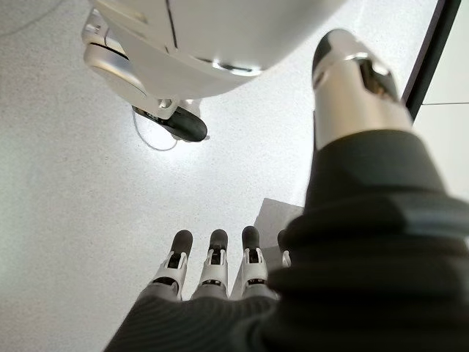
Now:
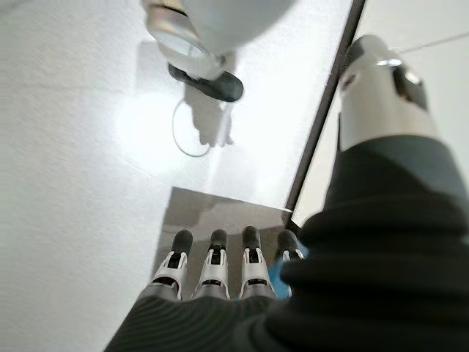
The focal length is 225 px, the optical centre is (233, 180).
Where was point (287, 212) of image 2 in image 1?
hidden
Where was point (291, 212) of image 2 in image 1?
hidden
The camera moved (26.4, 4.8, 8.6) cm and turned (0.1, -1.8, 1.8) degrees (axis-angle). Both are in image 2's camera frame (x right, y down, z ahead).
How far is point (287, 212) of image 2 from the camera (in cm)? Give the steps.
Match in image 1: hidden, so can't triangulate
Depth ≈ 64.4 cm
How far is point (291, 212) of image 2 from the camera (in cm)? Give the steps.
Match in image 1: hidden, so can't triangulate
Depth ≈ 64.7 cm
